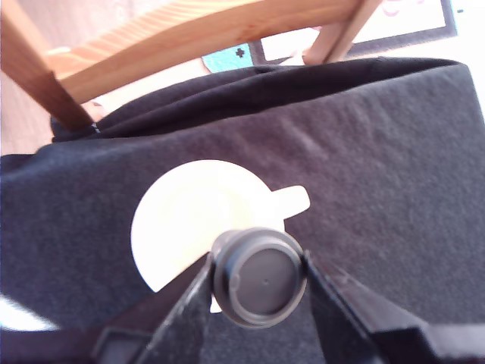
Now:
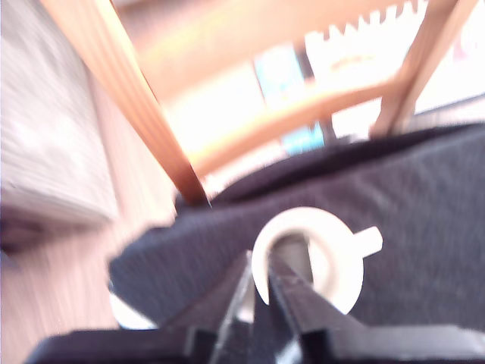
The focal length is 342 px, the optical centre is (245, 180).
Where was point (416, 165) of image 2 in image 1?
[353, 106]
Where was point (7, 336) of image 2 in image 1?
out of view
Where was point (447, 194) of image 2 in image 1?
[384, 143]
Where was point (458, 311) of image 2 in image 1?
[377, 275]
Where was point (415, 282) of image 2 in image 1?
[337, 243]
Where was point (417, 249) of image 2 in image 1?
[344, 205]
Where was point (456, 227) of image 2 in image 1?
[388, 182]
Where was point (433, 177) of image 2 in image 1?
[372, 122]
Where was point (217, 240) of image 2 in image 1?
[92, 185]
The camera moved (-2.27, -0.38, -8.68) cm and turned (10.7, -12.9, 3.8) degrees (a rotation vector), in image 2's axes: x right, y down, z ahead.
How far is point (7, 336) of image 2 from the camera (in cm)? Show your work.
In image 1: out of view, so can't triangulate
Depth ≈ 98.1 cm
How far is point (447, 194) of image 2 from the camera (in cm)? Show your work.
In image 1: (384, 143)
Lens distortion: small
Corrected for the turn = (384, 143) rotated by (-10.7, 12.9, -3.8) degrees = (482, 194)
Shift in x = 482 - 447 = 35 px
Pixels from centre = 482 - 245 = 237 px
Depth = (focal length × move right - pixels from centre × move ahead) / shift = (342 × (-2.27) - 237 × (-8.68)) / 35 = (-776.34 - (-2057.16)) / 35 = 1280.82 / 35 = 36.6 cm
